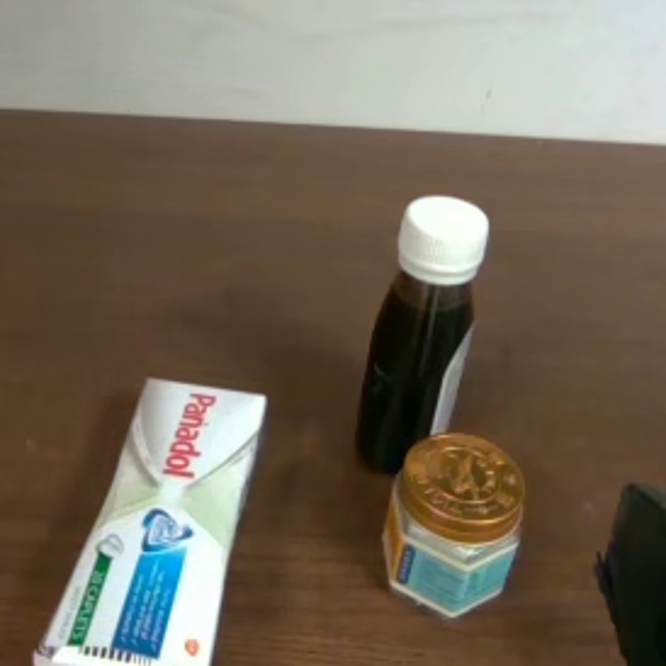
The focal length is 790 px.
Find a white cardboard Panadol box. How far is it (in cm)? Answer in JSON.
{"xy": [130, 630], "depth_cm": 23.5}
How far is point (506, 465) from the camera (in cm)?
26.4
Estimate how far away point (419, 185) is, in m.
0.553
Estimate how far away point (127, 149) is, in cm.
59.4
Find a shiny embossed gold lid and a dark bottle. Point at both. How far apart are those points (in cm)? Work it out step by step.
Shiny embossed gold lid: pixel (460, 480), depth ≈ 26.2 cm
Dark bottle: pixel (421, 334), depth ≈ 29.3 cm
Offset across the image ≈ 4.6 cm
Depth offset = 29.3 − 26.2 = 3.1 cm
Straight-line distance = √(offset across the image² + depth offset²) = √(4.6² + 3.1²) = 5.5 cm
